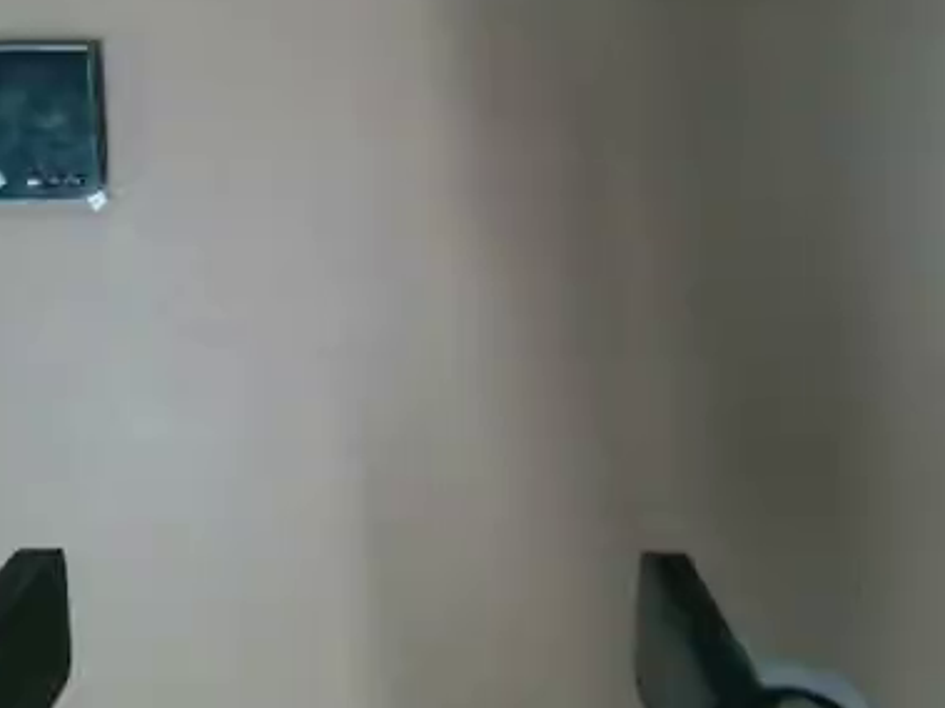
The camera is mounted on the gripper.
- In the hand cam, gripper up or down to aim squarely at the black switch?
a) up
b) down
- a
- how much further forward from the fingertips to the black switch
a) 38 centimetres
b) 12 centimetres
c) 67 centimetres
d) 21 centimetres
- a
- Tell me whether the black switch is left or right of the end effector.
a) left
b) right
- a
